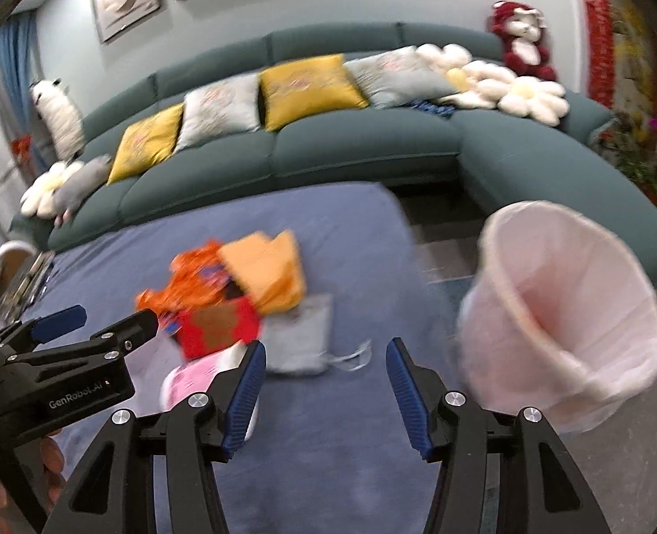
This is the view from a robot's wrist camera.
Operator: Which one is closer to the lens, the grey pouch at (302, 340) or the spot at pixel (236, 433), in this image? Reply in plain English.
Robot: That would be the spot at pixel (236, 433).
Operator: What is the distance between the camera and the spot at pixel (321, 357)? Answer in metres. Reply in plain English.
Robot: Estimated at 0.251 meters.
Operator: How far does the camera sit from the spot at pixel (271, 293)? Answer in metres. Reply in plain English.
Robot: Roughly 0.289 meters.
